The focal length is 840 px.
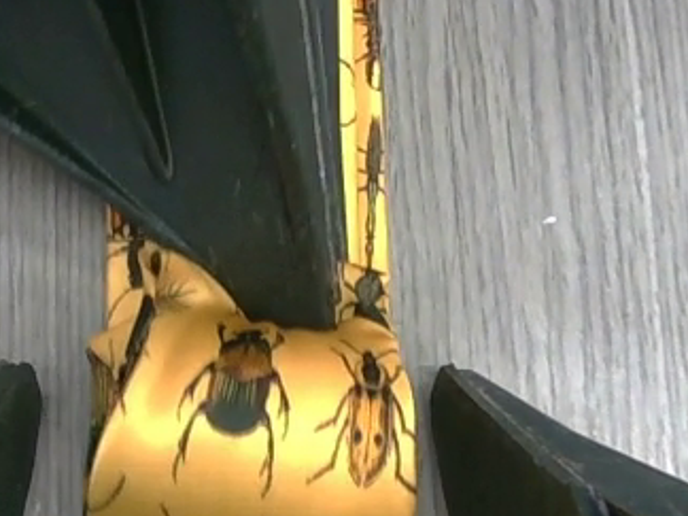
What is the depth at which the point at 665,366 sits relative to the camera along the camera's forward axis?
0.519ft

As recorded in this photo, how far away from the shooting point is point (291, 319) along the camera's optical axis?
133mm

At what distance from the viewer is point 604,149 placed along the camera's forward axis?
6.55 inches

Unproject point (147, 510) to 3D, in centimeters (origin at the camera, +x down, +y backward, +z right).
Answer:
(3.6, -11.5, -2.8)

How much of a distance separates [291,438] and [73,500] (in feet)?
0.190

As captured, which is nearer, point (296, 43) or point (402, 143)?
point (296, 43)

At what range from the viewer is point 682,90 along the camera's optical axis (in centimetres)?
16.9

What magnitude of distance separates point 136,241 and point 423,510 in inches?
2.82

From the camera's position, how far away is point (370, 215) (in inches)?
5.88

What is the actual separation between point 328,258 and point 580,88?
7.1cm

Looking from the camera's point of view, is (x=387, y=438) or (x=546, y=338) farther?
(x=546, y=338)

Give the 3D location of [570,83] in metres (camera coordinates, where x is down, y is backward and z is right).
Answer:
(-0.034, -0.169, 0.044)

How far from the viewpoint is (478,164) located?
0.541ft

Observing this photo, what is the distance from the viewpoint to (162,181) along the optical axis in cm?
12.6

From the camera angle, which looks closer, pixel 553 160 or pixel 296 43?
pixel 296 43

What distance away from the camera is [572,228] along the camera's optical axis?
0.163 metres

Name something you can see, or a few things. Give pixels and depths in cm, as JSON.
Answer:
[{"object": "table", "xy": [678, 196], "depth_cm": 16.5}]
